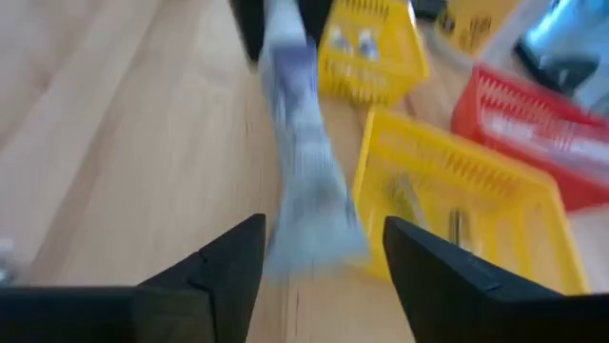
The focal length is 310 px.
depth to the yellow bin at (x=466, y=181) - 24.9 cm
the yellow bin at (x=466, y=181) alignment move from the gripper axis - 12.3 cm to the right / 3.8 cm down
